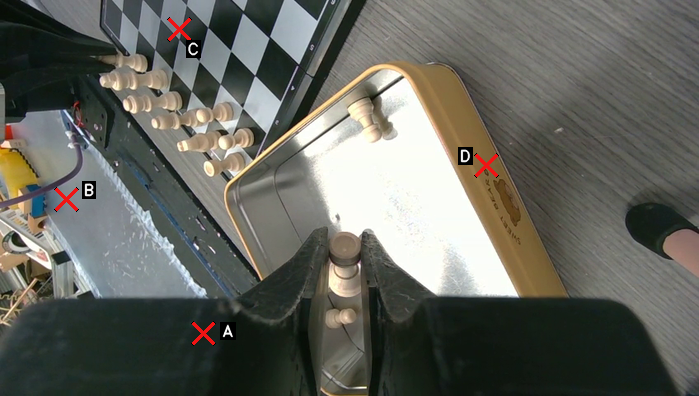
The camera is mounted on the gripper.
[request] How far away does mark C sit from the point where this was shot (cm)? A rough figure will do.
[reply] 31 cm.
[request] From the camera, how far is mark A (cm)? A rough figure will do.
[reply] 3 cm.
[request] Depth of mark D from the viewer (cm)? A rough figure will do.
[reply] 18 cm.
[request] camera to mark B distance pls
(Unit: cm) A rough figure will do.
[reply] 67 cm.
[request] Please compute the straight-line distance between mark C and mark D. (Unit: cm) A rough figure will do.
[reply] 29 cm.
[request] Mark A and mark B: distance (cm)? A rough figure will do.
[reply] 83 cm.
